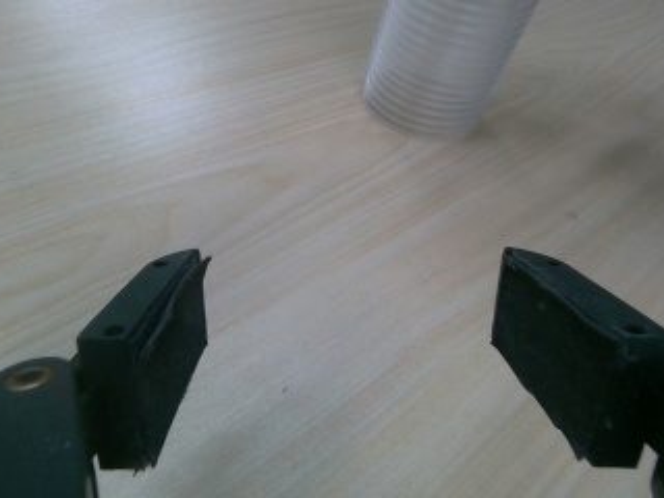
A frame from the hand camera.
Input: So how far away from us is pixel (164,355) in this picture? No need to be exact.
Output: around 8 centimetres
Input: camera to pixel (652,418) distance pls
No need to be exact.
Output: around 7 centimetres
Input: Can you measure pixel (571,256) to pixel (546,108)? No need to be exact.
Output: around 12 centimetres
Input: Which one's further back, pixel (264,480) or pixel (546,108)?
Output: pixel (546,108)
